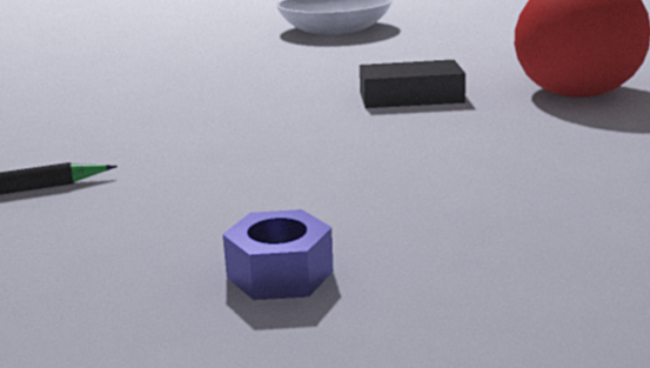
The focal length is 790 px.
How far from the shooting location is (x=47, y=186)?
16.61 inches

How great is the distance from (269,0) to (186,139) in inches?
19.78

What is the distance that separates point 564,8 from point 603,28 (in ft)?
0.085

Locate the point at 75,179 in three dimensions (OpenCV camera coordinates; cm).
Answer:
(-13.6, -0.2, 42.6)

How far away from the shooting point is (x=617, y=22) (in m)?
0.493

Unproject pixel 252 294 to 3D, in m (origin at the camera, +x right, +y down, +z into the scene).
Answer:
(-0.029, 0.043, 0.310)

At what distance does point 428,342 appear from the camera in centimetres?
28.2

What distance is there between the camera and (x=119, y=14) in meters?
0.918

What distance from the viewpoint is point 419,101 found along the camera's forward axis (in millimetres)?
536

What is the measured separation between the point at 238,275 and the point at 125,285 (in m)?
0.049

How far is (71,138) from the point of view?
1.652ft

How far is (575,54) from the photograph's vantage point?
49.9cm

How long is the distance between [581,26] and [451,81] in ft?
0.281

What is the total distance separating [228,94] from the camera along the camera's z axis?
1.909 feet
